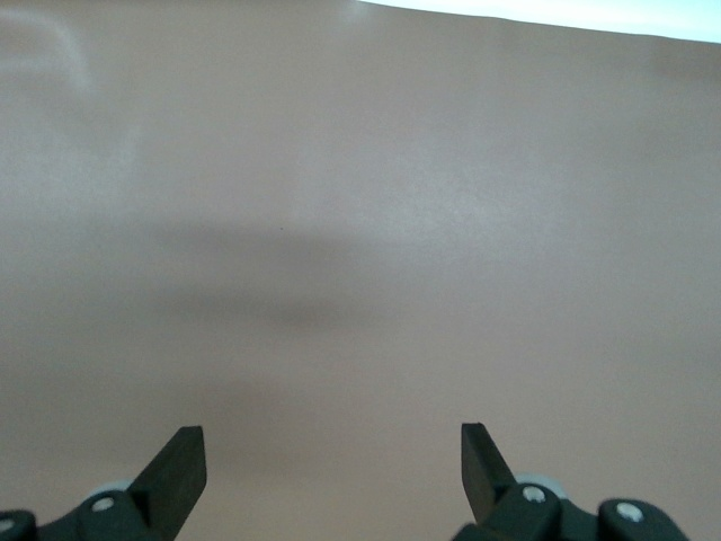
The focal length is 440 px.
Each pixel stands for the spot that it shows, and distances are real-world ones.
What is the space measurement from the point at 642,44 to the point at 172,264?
65.9 cm

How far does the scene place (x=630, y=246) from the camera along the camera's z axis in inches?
21.89

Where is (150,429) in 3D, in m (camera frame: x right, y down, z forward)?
(-0.295, 0.218, 0.599)

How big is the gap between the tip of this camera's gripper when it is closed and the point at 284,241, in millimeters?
428

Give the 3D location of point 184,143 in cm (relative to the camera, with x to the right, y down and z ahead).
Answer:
(-23.1, -16.6, 56.0)

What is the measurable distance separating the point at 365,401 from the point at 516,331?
0.22 metres

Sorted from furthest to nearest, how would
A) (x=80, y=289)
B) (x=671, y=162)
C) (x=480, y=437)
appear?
1. (x=80, y=289)
2. (x=671, y=162)
3. (x=480, y=437)

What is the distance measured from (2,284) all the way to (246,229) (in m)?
0.34

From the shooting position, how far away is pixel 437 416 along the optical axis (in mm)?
587

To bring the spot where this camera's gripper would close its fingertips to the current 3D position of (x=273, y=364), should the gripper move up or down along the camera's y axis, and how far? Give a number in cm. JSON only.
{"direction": "down", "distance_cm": 6.4}

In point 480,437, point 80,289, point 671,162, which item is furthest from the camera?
point 80,289

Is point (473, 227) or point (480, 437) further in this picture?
point (473, 227)

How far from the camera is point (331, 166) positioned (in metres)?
0.56

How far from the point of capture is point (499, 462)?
12.1 centimetres

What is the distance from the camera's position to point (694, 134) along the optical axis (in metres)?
0.54

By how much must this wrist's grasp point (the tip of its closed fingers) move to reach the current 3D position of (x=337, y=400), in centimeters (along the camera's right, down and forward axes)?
(-2.4, 11.4, 42.6)

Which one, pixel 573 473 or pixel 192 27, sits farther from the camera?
pixel 573 473

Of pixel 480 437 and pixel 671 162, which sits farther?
pixel 671 162

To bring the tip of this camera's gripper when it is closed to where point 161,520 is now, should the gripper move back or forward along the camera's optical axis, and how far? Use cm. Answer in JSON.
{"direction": "back", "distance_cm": 4.6}

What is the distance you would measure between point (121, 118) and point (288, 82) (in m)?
0.22

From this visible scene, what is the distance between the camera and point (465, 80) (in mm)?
542

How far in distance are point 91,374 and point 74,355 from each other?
3.5 centimetres

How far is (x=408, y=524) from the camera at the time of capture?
604 millimetres

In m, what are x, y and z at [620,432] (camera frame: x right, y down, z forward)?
(0.346, 0.216, 0.583)

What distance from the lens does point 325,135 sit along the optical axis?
0.55m

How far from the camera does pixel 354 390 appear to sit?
587 millimetres

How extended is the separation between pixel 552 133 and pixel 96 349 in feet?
2.19
